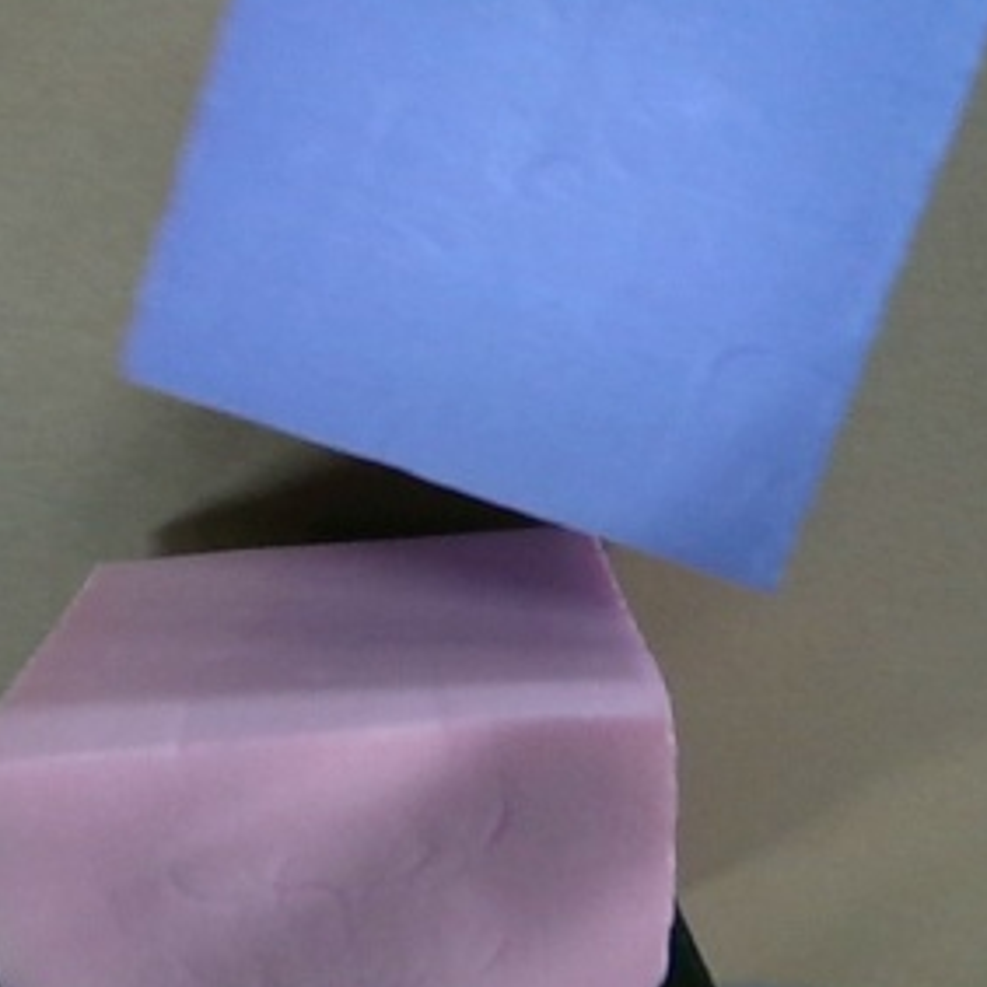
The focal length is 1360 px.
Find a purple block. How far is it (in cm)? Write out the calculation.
Pixel: (600, 50)
Endpoints: (228, 14), (908, 243)
Size in pixels = √((908 - 228)² + (243 - 14)²) = 718 px
Physical size ≈ 5.6 cm
Distance from the camera = focal length · physical size / size in pixels = 1360 · 5.6 / 718 = 10.6 cm
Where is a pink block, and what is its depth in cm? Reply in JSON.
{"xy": [313, 813], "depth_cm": 11.0}
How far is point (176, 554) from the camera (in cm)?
17.7
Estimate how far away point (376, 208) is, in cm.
10.6
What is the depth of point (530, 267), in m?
0.106
